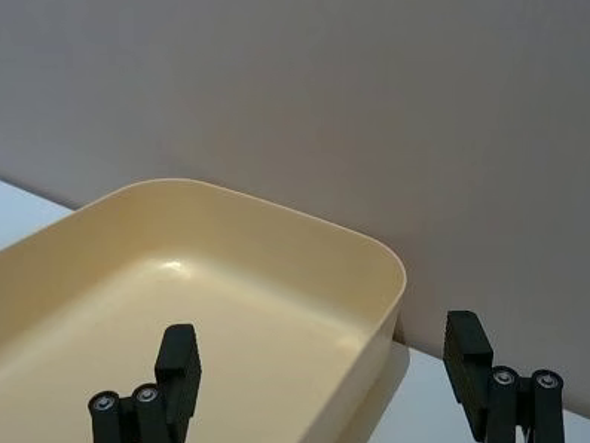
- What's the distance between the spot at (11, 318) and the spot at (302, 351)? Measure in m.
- 0.209 meters
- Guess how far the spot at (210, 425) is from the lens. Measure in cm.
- 38.3 centimeters
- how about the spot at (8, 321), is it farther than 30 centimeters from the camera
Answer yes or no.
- Yes
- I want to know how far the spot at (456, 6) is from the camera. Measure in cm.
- 33.2 centimeters
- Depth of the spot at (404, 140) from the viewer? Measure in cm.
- 38.7 centimeters
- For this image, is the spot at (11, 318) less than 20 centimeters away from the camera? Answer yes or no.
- No
